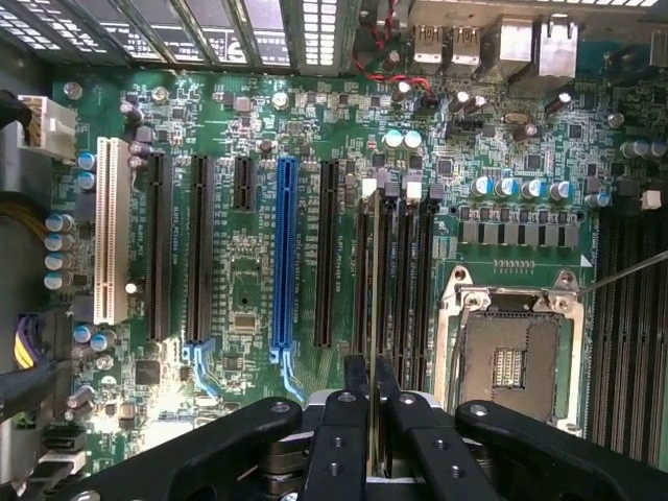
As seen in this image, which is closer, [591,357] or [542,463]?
[542,463]

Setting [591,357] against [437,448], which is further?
[591,357]

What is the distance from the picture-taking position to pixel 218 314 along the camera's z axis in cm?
20.3

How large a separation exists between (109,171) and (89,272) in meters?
0.05

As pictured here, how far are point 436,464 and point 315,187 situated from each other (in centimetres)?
14.7

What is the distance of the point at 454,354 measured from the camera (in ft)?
0.68

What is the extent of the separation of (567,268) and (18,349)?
0.835ft

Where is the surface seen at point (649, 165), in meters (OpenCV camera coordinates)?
(0.164, -0.047, 0.210)

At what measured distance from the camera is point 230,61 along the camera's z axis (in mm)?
193

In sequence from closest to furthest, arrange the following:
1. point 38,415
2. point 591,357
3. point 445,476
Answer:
point 445,476, point 38,415, point 591,357

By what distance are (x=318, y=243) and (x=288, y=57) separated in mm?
86

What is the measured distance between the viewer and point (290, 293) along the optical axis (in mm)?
198

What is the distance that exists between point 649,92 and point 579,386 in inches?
6.15

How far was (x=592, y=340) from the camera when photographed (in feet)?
0.70

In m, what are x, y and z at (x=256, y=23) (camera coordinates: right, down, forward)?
(-0.033, -0.099, 0.174)

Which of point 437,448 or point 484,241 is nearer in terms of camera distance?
point 437,448

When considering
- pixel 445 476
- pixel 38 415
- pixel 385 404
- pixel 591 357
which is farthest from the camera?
pixel 591 357

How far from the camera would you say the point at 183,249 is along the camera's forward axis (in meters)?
0.20

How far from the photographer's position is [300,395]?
0.638 ft

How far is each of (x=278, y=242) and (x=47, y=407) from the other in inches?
4.99

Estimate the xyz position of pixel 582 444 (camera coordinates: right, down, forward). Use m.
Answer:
(0.053, 0.040, 0.087)

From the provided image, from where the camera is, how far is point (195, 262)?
0.19 metres

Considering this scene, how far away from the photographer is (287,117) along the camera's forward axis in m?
0.20
